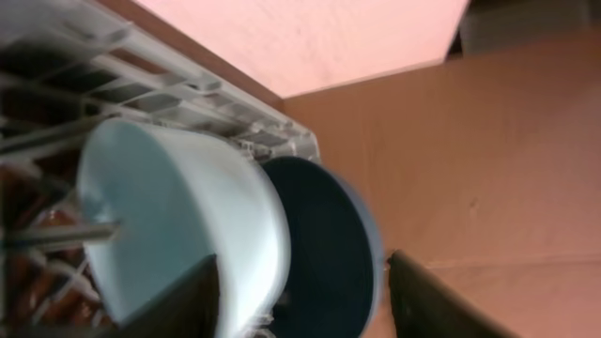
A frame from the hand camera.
What depth does the camera see the spot at pixel column 435, row 117 at? Measure in mm. Use a full sentence. -> The spot at pixel column 435, row 117 appears at a camera distance of 616 mm.
Tell me which of the spot at pixel column 76, row 121 and the spot at pixel column 536, row 98 is more distant from the lens. Use a full sentence. -> Of the spot at pixel column 76, row 121 and the spot at pixel column 536, row 98, the one sitting further away is the spot at pixel column 536, row 98.
Which one is more in the foreground, the spot at pixel column 338, row 142 or the spot at pixel column 47, row 147? Use a full sentence. -> Of the two, the spot at pixel column 338, row 142 and the spot at pixel column 47, row 147, the one nearest the camera is the spot at pixel column 47, row 147.
what depth is the spot at pixel column 302, row 209 at
Measure in mm. Use a full sentence. -> The distance from the camera to the spot at pixel column 302, row 209 is 306 mm.
What's the camera depth reading for the spot at pixel column 27, row 177? Measure in mm. Use a full sentence. -> Along the camera's viewing axis, the spot at pixel column 27, row 177 is 188 mm out.
What distance is there between the spot at pixel column 338, row 142 and the spot at pixel column 302, row 209? Measure in mm. Use a full sentence. -> From the spot at pixel column 338, row 142 to the spot at pixel column 302, row 209 it is 400 mm.
